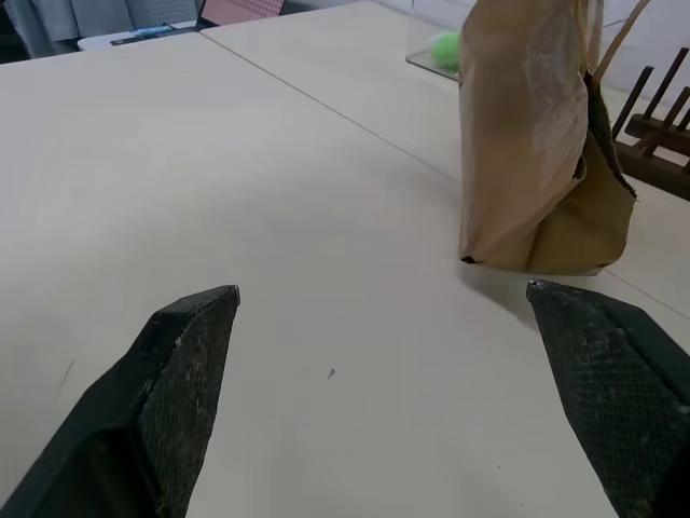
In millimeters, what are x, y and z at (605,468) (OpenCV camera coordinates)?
(46, 36, 73)

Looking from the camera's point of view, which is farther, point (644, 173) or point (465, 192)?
point (644, 173)

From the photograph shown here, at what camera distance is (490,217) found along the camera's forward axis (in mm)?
270

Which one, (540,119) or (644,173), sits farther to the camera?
(644,173)

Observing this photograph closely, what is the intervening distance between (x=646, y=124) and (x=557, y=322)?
516 millimetres

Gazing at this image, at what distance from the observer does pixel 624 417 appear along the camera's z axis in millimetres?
68

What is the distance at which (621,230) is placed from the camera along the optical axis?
10.38 inches

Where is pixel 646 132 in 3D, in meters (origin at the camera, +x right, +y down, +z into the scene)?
(0.348, -0.147, 0.478)

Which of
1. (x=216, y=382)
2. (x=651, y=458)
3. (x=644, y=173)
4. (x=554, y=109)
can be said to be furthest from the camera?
(x=644, y=173)

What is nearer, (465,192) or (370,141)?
(465,192)

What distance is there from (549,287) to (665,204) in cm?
39.6

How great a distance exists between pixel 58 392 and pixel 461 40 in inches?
12.45

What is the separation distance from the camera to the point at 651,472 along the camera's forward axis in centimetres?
6.3

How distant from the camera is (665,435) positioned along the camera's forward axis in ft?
0.197

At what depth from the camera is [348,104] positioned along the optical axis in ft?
1.651

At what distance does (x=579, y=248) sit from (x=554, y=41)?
5.01 inches

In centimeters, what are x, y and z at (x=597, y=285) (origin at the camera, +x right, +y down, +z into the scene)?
(18.6, 1.7, 30.5)

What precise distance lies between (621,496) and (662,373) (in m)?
0.023

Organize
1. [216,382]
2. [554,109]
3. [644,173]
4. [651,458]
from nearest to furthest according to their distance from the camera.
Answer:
1. [651,458]
2. [216,382]
3. [554,109]
4. [644,173]

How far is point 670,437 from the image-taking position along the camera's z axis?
6.0 cm

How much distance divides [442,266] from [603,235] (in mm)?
104

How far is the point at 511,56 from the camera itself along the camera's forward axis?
241 millimetres

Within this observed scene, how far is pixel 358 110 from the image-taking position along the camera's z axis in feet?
1.617
